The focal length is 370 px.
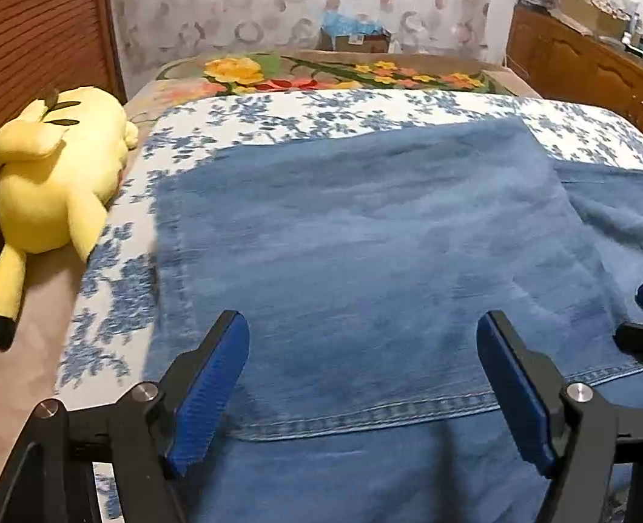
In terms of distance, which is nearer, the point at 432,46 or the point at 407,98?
the point at 407,98

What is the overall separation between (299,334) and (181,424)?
0.341 feet

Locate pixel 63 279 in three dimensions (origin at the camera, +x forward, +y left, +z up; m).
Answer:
(0.487, 0.405, -0.039)

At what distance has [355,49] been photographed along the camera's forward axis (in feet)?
5.284

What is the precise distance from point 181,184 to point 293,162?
0.073 m

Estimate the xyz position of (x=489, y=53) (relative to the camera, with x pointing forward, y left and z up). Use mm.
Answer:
(1906, -1029, 1285)

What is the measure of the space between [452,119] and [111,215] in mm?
347

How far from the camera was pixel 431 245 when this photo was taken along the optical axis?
20.4cm

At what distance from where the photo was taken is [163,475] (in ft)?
0.183

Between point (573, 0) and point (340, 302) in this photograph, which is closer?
point (340, 302)

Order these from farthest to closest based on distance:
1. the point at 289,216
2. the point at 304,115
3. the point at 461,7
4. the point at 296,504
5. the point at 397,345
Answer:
the point at 461,7 > the point at 304,115 > the point at 289,216 > the point at 397,345 > the point at 296,504

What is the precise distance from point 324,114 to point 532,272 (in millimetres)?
263

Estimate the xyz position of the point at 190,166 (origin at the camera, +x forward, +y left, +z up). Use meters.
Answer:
(0.306, 0.116, 0.080)

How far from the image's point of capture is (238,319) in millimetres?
110

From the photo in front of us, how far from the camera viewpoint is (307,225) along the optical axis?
0.701ft

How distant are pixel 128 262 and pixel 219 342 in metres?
0.172

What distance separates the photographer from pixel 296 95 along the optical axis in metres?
0.401

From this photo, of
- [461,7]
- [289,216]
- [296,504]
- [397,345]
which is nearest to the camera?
[296,504]

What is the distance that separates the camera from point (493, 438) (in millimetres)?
136

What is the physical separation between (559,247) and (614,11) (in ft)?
6.663

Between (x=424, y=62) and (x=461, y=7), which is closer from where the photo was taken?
(x=424, y=62)

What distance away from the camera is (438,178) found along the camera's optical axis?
0.748ft

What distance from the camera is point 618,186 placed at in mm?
265
